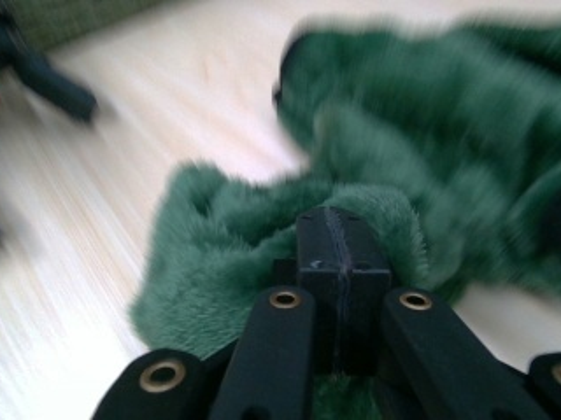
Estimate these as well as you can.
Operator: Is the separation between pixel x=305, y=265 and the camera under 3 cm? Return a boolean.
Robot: false
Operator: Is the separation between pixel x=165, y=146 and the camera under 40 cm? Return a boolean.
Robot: true
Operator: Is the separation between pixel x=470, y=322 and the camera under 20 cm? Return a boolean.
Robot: true
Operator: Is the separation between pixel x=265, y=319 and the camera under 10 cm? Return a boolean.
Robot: true
